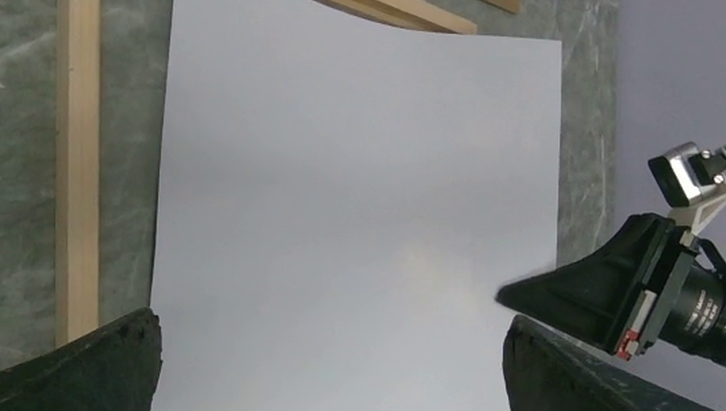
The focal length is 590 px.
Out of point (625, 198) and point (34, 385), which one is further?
point (625, 198)

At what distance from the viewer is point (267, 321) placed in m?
0.375

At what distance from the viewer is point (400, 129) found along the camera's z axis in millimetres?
435

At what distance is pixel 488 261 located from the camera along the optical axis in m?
0.435

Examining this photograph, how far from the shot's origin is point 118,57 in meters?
0.328

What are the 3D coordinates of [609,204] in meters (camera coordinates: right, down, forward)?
(0.319, 0.000, 0.761)

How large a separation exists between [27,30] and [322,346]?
25.2cm

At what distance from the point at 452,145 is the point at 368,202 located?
0.261ft

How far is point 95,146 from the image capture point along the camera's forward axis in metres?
0.311

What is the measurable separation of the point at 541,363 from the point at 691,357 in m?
0.750

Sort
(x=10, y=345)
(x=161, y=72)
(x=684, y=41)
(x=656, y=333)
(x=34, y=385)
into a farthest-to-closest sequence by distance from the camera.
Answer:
(x=684, y=41) → (x=656, y=333) → (x=161, y=72) → (x=10, y=345) → (x=34, y=385)

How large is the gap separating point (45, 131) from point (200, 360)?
0.505 ft

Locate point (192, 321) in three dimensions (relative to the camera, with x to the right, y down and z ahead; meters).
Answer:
(-0.103, 0.070, 0.346)

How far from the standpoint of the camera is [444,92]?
1.474 ft

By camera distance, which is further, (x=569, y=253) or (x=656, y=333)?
(x=569, y=253)

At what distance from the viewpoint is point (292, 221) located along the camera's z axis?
1.280ft

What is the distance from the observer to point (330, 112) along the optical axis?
1.352 ft

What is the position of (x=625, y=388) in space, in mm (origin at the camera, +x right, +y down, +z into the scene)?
(43, 30, 93)

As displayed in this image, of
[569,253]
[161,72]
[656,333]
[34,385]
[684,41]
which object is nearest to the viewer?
[34,385]

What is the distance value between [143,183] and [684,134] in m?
0.684

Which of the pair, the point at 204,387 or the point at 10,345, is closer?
the point at 10,345

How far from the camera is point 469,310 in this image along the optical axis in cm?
43.0

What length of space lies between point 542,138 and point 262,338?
0.846ft
